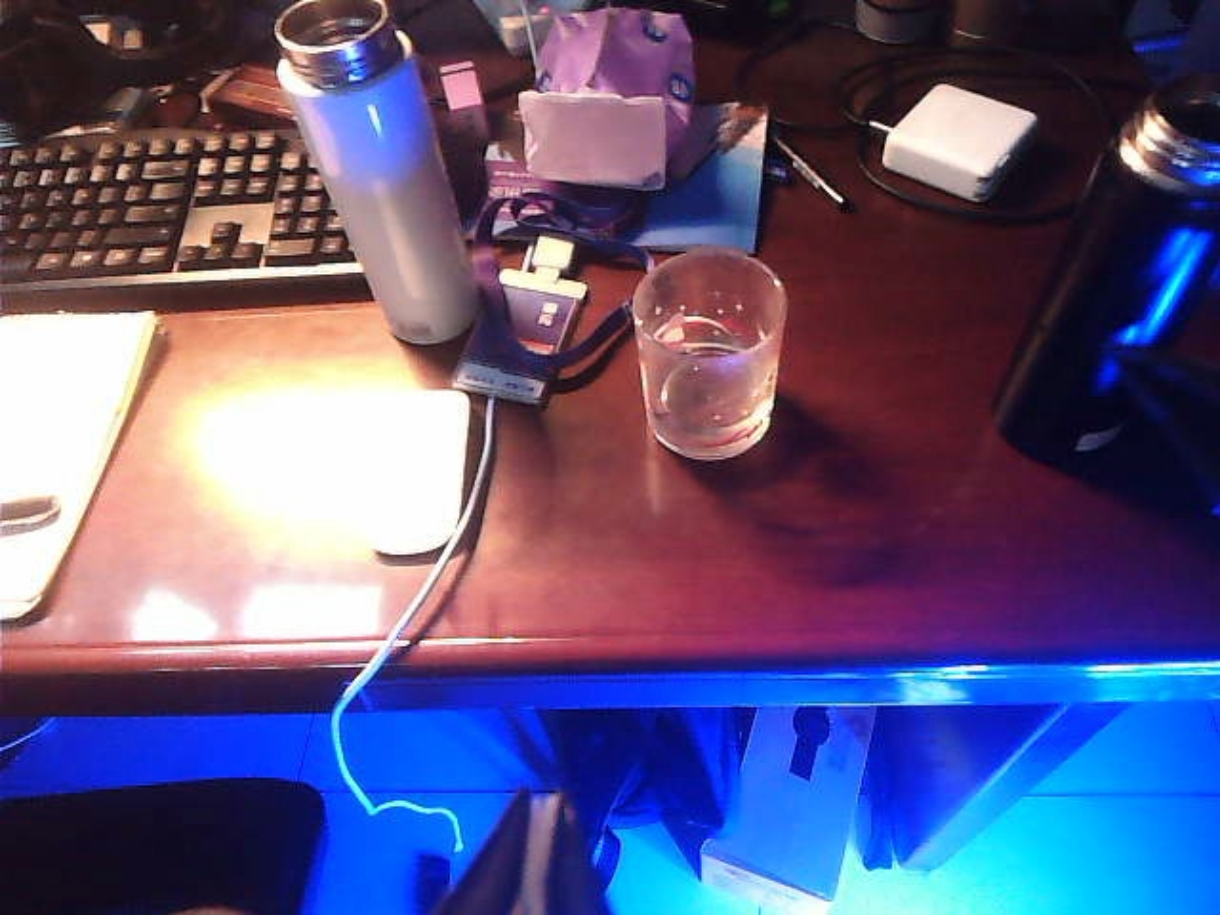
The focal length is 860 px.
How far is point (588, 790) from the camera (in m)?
1.025
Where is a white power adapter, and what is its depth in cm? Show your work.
Pixel: (959, 142)
Endpoints: (899, 122), (1013, 160)
Size in the image = √((1013 − 899)² + (160 − 122)²) = 120 px
True size ≈ 8.1 cm
Depth = focal length × true size ÷ size in the image = 860 × 8.1 ÷ 120 = 58.0 cm
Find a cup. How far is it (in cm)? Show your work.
Pixel: (710, 309)
Endpoints: (710, 248), (710, 460)
Size in the image = 460 − 248 = 212 px
True size ≈ 11.7 cm
Depth = focal length × true size ÷ size in the image = 860 × 11.7 ÷ 212 = 47.5 cm
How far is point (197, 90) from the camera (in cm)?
71.6
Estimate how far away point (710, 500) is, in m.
0.481
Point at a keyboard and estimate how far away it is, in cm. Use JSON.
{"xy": [155, 208], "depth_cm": 61.6}
